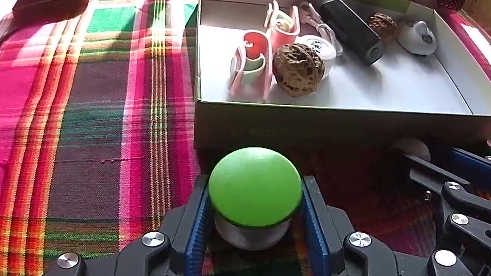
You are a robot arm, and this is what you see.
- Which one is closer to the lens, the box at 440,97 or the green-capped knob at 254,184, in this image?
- In the depth comparison of the box at 440,97 and the green-capped knob at 254,184, the closer one is the green-capped knob.
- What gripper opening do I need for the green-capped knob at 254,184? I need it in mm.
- The green-capped knob at 254,184 has a width of 33 mm.
